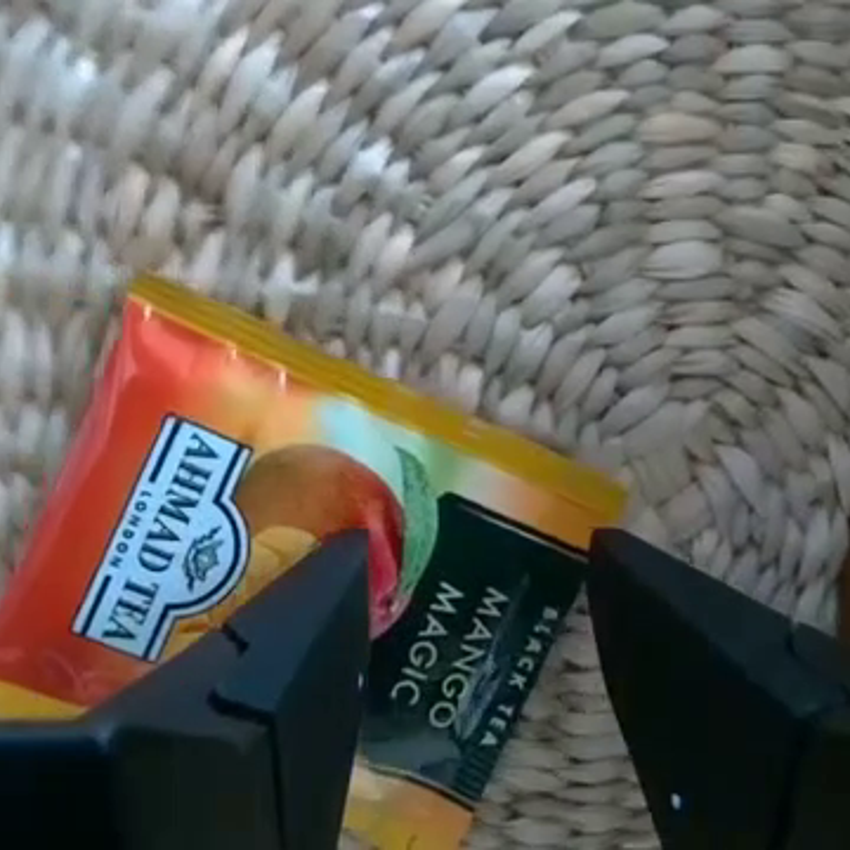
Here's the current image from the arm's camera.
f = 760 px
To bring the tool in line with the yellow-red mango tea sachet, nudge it left.
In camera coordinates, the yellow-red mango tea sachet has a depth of 9.9 cm.
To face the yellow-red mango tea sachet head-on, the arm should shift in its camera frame up.
